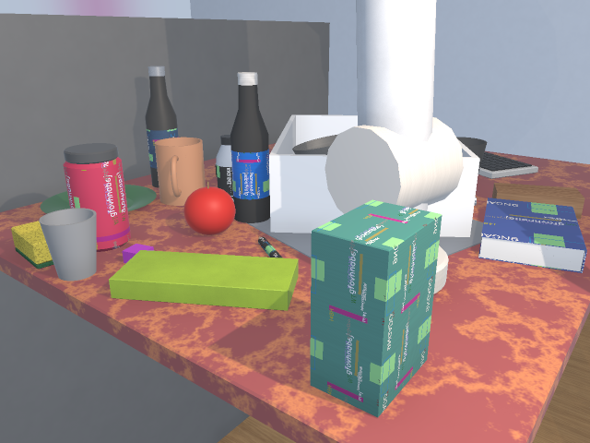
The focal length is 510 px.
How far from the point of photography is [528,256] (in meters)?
0.666

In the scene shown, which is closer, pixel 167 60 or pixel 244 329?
pixel 244 329

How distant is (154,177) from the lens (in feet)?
3.308

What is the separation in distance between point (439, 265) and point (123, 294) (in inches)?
14.37

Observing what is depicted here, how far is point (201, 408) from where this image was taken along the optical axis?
4.636ft

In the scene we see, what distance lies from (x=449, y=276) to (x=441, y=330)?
0.435 ft

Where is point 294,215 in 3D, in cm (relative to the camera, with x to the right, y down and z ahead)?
(-0.1, -0.9, 76.5)

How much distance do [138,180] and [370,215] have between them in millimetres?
758

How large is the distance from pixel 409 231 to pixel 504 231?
369mm

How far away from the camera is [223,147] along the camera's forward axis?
0.870 metres

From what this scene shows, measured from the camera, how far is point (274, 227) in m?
0.774

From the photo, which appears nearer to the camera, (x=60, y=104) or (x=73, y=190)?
(x=73, y=190)

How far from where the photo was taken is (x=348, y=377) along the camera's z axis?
409 millimetres

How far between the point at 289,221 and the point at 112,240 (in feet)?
0.841

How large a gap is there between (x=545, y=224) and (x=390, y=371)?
43.8cm

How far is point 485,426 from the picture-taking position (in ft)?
1.291

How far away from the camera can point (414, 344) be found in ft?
1.430

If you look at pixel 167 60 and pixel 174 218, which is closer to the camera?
pixel 174 218

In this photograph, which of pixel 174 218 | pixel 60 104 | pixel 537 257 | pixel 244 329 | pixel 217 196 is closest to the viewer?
pixel 244 329

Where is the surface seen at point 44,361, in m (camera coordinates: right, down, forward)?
(-0.496, 0.277, 1.001)

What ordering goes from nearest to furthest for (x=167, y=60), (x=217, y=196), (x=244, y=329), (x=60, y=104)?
1. (x=244, y=329)
2. (x=217, y=196)
3. (x=60, y=104)
4. (x=167, y=60)

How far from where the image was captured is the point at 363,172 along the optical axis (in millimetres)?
547

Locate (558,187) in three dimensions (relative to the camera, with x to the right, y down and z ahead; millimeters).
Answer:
(457, -58, 877)
